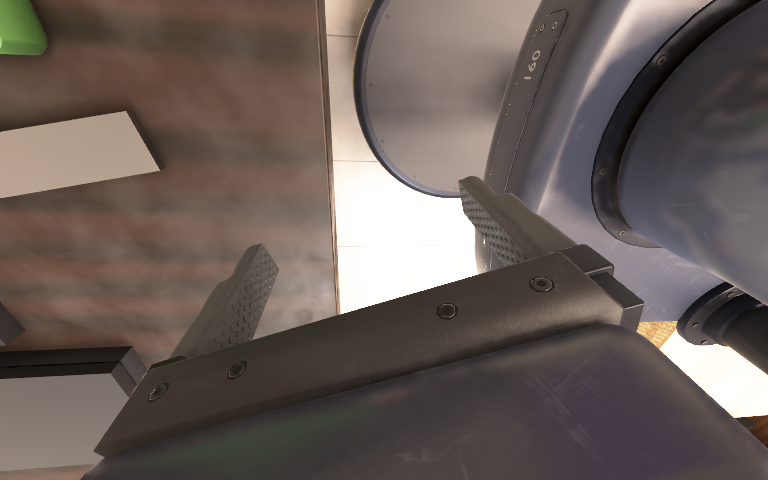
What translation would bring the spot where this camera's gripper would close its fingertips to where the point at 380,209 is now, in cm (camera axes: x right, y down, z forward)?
(-0.2, -11.3, 94.4)

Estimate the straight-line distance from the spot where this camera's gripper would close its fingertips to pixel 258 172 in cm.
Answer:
11.6

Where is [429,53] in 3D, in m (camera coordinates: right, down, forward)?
(0.103, -0.422, 0.630)

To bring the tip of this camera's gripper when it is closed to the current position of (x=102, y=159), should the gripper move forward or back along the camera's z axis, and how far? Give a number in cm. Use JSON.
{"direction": "forward", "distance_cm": 3.9}

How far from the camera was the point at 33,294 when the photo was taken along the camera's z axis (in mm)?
256

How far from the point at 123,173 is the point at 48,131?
0.143ft

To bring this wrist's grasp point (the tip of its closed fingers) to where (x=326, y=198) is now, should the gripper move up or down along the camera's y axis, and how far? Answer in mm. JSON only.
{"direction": "up", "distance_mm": 28}

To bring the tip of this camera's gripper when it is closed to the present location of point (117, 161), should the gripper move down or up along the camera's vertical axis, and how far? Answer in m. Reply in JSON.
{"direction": "up", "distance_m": 0.048}

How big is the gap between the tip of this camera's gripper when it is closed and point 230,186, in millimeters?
133

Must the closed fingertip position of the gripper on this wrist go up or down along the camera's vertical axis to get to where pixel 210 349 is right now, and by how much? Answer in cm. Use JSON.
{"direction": "down", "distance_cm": 4.6}

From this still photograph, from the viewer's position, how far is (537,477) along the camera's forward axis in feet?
0.114

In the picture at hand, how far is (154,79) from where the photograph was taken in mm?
181

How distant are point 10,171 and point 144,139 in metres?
0.093

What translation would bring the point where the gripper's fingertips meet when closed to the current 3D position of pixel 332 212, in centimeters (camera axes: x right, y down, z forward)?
(-3.5, -1.8, 9.8)

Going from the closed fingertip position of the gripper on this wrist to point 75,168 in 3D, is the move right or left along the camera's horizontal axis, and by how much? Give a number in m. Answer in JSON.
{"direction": "left", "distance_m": 0.205}

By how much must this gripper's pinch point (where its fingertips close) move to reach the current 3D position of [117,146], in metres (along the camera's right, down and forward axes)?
(-0.172, -0.057, 0.036)

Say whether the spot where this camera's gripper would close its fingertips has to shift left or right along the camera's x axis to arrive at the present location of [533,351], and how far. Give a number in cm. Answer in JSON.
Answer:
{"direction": "right", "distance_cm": 3.7}

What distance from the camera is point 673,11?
137mm

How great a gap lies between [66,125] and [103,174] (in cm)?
3.4

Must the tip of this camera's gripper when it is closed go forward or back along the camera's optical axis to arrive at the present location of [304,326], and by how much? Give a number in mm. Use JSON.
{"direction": "back", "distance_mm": 85}
